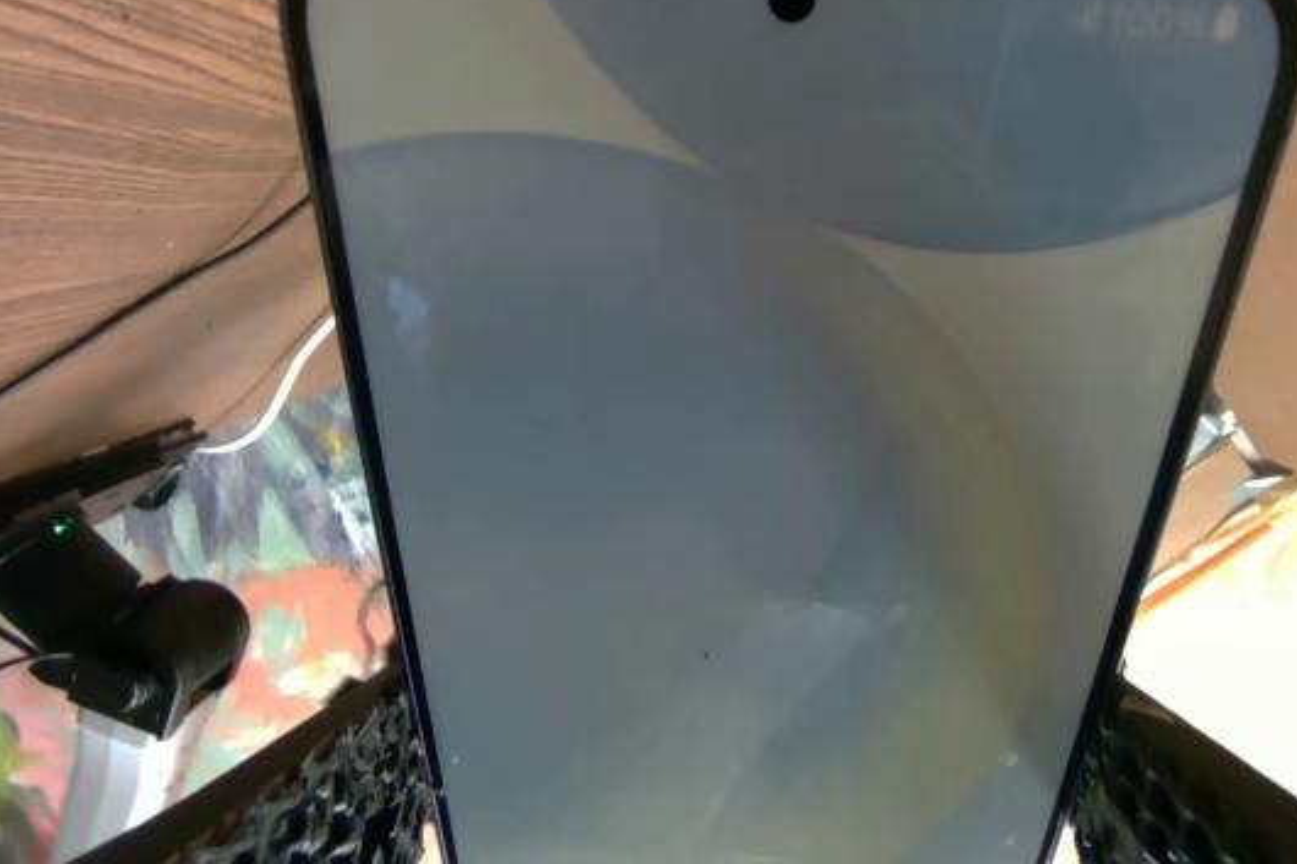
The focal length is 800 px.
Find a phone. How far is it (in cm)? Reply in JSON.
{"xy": [789, 241], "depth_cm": 6.6}
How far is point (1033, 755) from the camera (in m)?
0.09
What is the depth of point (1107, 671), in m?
0.08
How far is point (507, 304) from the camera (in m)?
0.07
